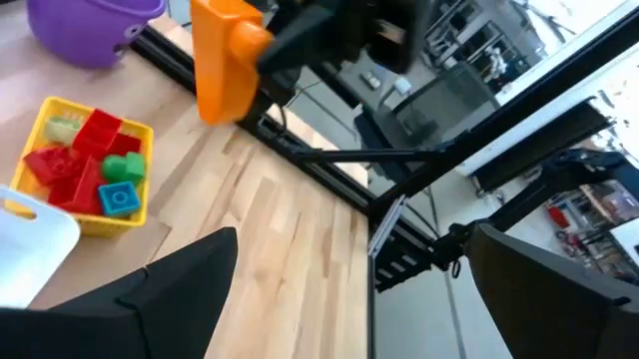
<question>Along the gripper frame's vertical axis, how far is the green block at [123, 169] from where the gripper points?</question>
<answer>5.3 centimeters down</answer>
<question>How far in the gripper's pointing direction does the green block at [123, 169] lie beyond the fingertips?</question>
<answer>24.5 centimeters</answer>
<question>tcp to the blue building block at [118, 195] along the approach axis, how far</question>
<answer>22.4 centimeters</answer>
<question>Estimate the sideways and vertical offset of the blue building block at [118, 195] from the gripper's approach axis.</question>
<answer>23.1 centimeters to the left / 7.7 centimeters down</answer>
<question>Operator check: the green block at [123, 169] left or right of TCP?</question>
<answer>Left</answer>
